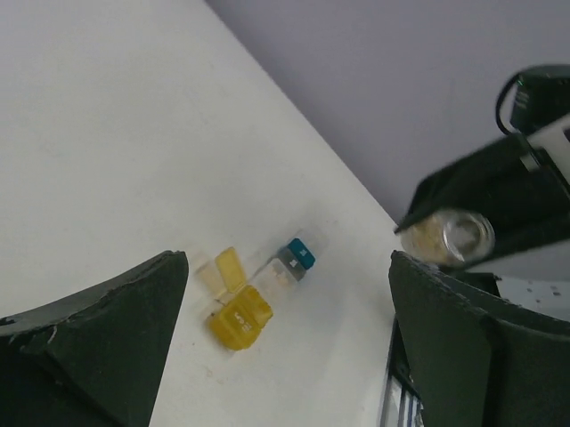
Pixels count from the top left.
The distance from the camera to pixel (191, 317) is 31.6 centimeters.
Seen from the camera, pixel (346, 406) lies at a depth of 38.1 centimeters.
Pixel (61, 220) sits 28.4 centimeters from the camera.
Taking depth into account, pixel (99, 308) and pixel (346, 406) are 36.7 centimeters apart.
